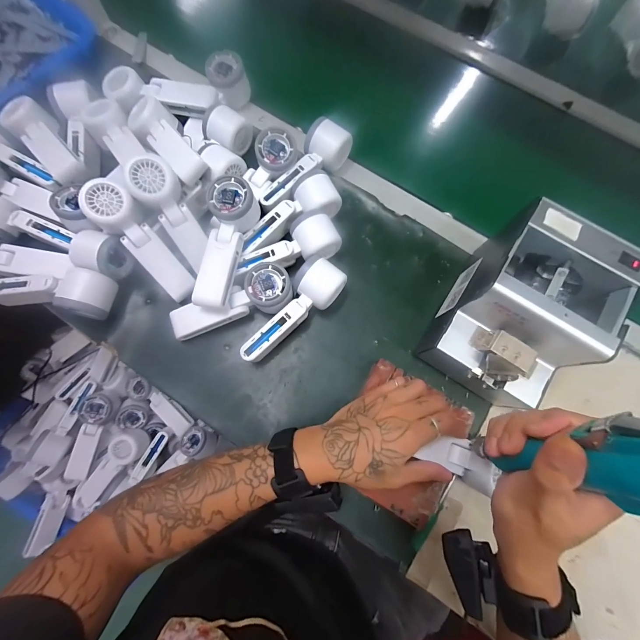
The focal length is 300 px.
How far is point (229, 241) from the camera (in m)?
0.358
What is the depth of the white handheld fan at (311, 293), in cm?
40.5
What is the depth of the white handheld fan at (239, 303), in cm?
40.2
